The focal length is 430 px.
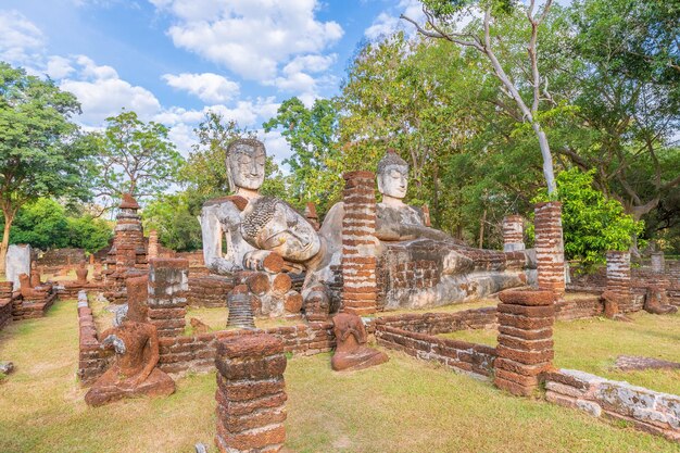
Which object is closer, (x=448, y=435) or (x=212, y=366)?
(x=448, y=435)

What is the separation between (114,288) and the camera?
10281 mm

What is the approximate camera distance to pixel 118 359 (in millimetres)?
4375

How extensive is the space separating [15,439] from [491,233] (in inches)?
960

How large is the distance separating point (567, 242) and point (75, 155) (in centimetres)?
2470

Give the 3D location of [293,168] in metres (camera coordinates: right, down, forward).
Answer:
(-2.49, -3.10, 23.33)

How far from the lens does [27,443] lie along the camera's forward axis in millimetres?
3422

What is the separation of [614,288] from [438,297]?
156 inches

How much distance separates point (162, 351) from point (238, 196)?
4.31 m

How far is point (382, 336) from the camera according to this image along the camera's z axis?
6.25m

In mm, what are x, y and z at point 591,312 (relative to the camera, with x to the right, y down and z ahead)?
(5046, 1722, 8688)

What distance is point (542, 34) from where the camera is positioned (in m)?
17.6

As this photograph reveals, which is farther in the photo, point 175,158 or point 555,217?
point 175,158

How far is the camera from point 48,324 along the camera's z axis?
861cm

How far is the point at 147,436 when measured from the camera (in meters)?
3.52

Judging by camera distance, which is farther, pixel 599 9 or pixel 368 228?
pixel 599 9

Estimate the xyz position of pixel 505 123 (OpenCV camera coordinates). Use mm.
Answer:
(7635, -4756, 19953)

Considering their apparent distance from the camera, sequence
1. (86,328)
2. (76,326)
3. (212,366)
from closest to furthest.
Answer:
(212,366) < (86,328) < (76,326)

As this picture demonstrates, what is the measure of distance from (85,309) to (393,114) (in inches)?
555

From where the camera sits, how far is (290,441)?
3367mm

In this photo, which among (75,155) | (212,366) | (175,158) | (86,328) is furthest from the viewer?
(175,158)

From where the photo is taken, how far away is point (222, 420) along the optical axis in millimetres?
3051

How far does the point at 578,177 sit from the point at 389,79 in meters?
9.06
